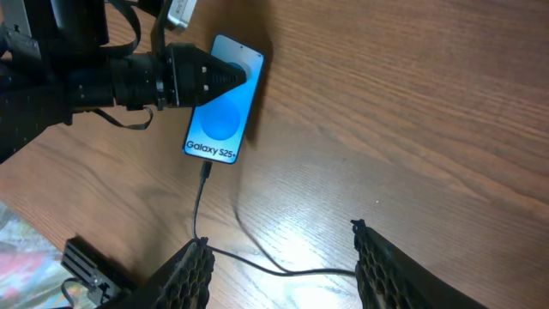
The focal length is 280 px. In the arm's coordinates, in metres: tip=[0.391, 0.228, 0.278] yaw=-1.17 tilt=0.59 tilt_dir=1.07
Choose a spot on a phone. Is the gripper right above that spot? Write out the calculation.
Phone: at (214, 137)
Where the gripper would land: (356, 185)
Offset right in the image ≈ -0.171 m
Offset up in the image ≈ 0.060 m
Image right, in the arm's axes = (cos(yaw), sin(yaw)) = (cos(-1.17), sin(-1.17)) = (0.390, -0.921)
Image up, in the arm's axes = (-sin(yaw), cos(yaw)) = (0.921, 0.390)
Move = offset right × image right + offset up × image up = -0.171 × (0.390, -0.921) + 0.060 × (0.921, 0.390) = (-0.011, 0.181) m
New position = tip + move = (0.391, 0.228) + (-0.011, 0.181) = (0.380, 0.409) m
Length of the move = √((-0.011)² + 0.181²) = 0.181 m
Lined up (within 0.02 m)? 0.181 ≥ 0.02, so no
